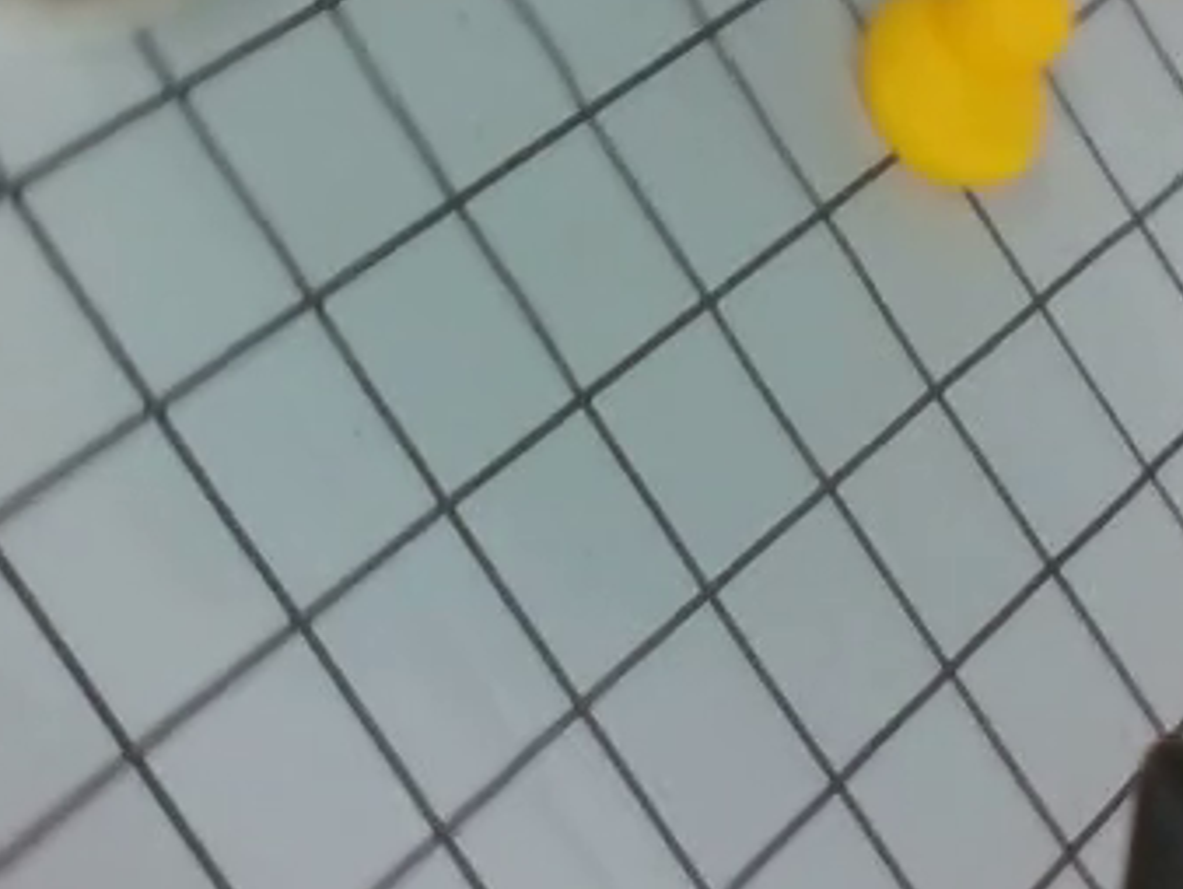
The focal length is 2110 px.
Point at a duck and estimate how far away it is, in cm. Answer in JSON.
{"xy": [953, 64], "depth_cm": 48.8}
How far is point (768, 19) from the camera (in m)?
0.492
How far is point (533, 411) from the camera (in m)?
0.441
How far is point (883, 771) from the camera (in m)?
0.465
